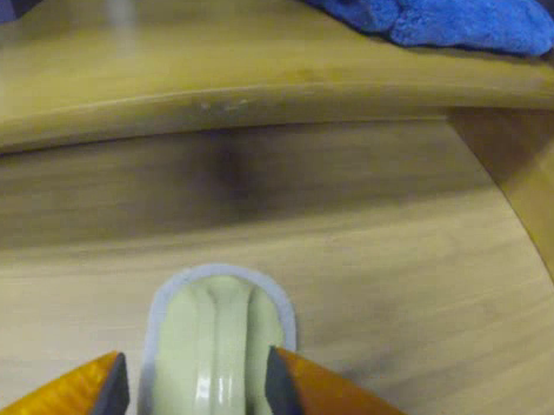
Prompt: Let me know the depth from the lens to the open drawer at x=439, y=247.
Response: Approximately 9.8 inches

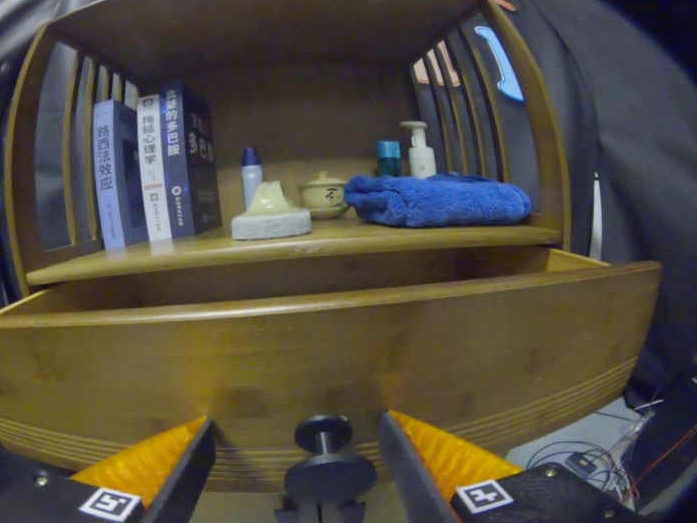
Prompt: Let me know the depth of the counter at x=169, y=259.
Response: Approximately 8.9 inches

